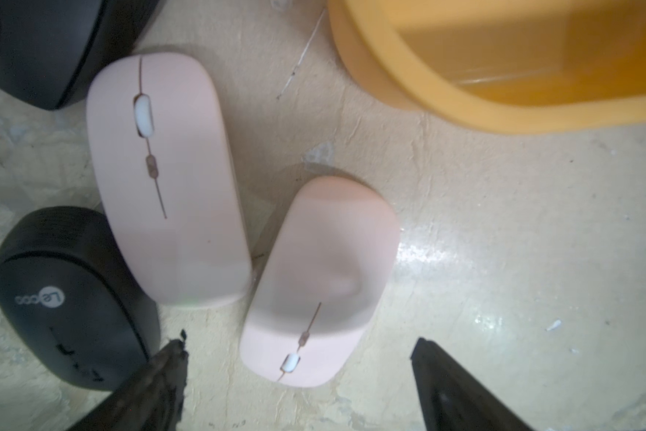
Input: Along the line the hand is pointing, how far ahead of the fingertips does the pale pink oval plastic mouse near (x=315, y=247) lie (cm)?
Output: 3.6 centimeters
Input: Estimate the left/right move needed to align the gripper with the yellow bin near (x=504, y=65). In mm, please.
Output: Right by 87 millimeters
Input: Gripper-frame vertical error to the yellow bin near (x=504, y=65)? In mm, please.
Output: Up by 93 millimeters
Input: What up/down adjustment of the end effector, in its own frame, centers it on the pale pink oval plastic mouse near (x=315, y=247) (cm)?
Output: Up by 2.1 centimeters
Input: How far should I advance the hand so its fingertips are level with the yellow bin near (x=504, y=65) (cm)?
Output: 6.1 centimeters
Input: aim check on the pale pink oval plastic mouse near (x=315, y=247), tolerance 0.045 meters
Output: Yes
